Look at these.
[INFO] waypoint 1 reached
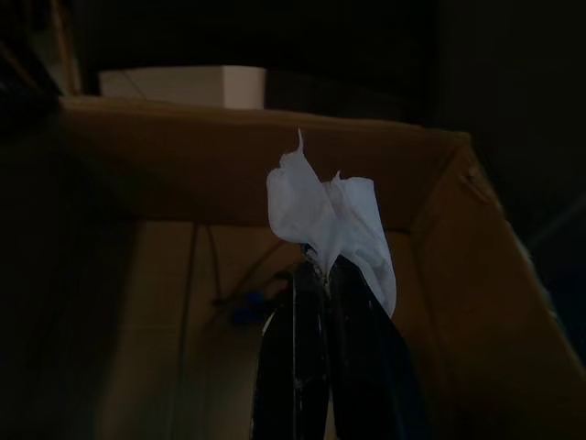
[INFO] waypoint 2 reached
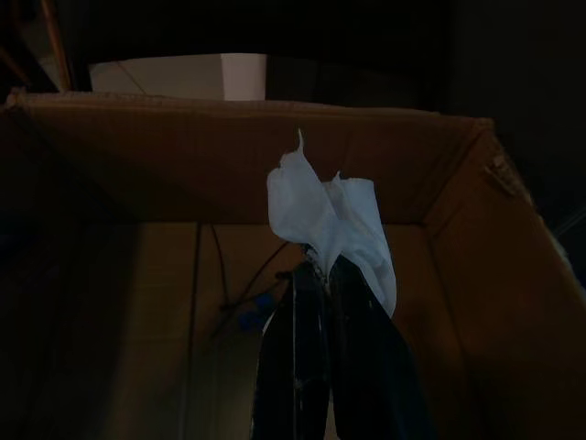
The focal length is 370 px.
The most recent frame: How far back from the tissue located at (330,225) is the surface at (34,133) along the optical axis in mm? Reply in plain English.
Something like 187mm.

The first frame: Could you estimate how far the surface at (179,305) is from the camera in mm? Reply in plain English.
380mm, roughly.

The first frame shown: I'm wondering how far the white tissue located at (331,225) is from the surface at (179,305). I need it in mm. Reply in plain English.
Roughly 307mm.

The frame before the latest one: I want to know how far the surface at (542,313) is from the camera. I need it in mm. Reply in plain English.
I'd say 269mm.

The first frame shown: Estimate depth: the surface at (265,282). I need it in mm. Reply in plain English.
About 402mm from the camera.

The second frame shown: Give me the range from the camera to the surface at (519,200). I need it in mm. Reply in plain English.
That's 295mm.

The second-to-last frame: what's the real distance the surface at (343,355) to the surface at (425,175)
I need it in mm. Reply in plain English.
That's roughly 347mm.

